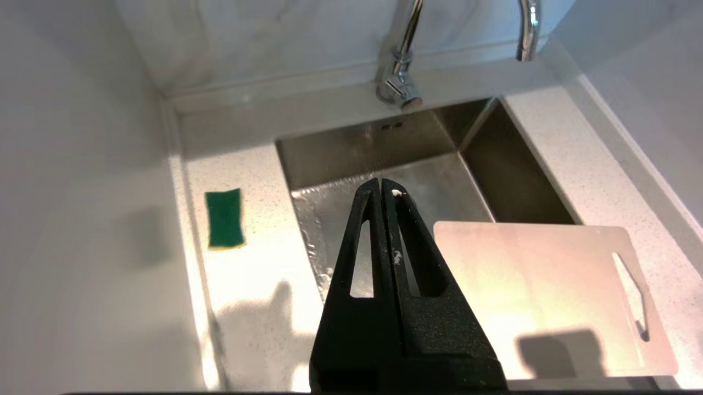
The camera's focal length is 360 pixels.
Input: Distance, the faucet @ 396,89 to the sponge @ 223,201 in mm? Number only.
Output: 365
Input: Is the sponge @ 223,201 small enough across to fit a 20 mm opening?
Output: no
